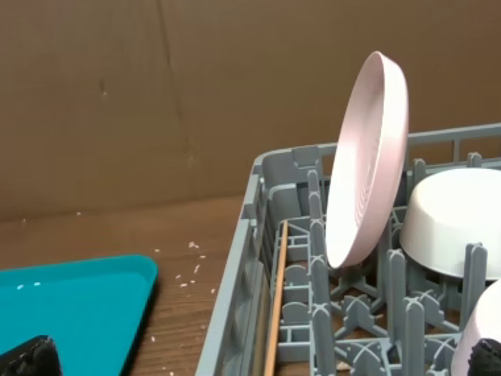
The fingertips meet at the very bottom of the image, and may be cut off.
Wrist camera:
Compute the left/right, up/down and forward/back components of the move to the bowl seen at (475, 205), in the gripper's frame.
15.8cm right; 6.2cm down; 22.0cm forward
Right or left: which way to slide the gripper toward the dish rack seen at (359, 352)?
right
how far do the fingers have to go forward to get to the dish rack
about 14.7cm
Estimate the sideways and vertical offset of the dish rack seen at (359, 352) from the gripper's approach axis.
6.4cm right; 13.7cm down
